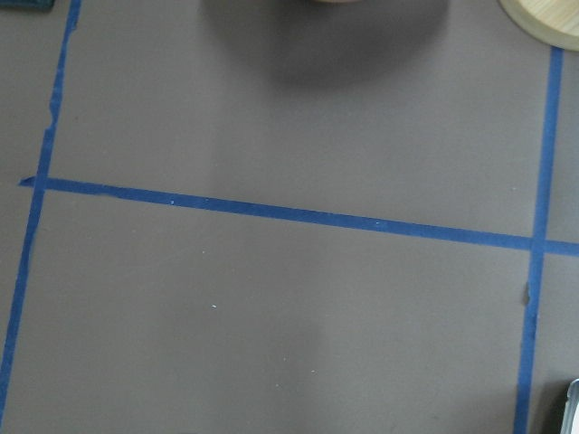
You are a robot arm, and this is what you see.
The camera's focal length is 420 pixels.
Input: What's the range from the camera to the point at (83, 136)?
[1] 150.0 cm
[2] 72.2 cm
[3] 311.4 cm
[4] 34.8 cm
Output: [4]
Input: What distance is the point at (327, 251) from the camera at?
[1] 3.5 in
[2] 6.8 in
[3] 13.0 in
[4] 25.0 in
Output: [3]
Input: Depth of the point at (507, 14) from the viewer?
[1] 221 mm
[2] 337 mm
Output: [2]
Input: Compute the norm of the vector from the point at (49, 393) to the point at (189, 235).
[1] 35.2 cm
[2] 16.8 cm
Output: [2]
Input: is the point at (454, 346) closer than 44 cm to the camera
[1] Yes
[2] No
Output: [1]
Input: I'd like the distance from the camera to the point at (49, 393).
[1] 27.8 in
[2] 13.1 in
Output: [2]
